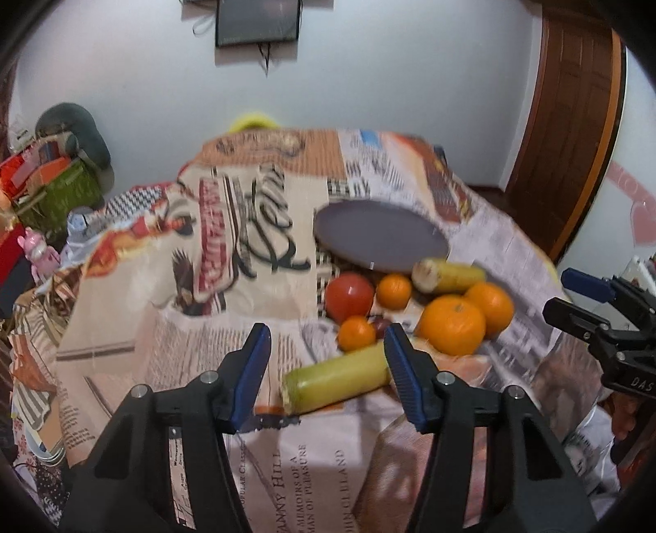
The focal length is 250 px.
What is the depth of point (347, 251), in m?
0.302
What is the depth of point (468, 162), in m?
1.662
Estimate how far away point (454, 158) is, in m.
1.610
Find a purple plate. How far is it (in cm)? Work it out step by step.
Position in the image: (376, 235)
Edges: (314, 222), (448, 251)
Size in pixels = sqrt((448 - 314)**2 + (251 - 222)**2) = 137 px
Real size ~ 18.8 cm
Distance = focal length * real size / size in pixels = 250 * 18.8 / 137 = 34.3 cm
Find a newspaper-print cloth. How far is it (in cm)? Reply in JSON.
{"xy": [171, 291], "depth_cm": 24.6}
